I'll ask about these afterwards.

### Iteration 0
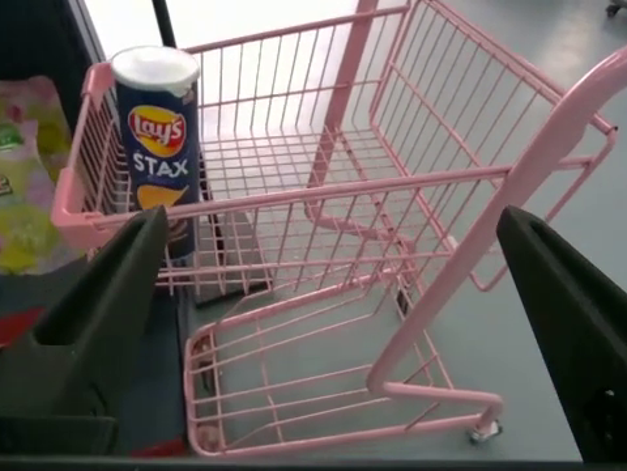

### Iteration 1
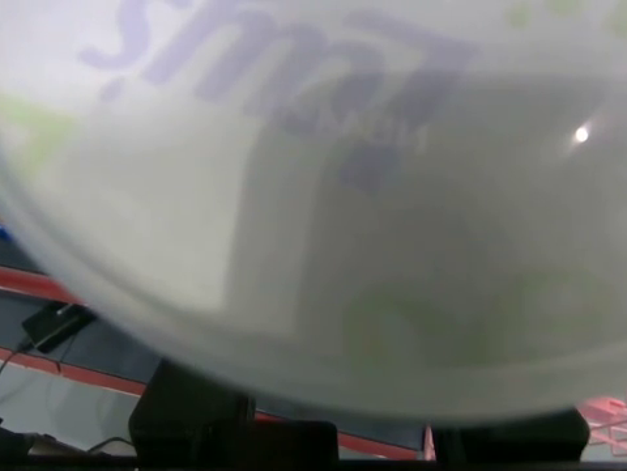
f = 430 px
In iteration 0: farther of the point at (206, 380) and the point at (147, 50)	the point at (206, 380)
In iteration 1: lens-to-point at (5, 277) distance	28.1 inches
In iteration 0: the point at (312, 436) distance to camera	34.0 inches
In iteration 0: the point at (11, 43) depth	20.2 inches
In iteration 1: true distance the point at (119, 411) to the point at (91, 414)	2.7 inches
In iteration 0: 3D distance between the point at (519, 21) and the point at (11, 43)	113.3 inches
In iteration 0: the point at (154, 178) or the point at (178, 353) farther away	the point at (178, 353)
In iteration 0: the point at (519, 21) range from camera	103.8 inches
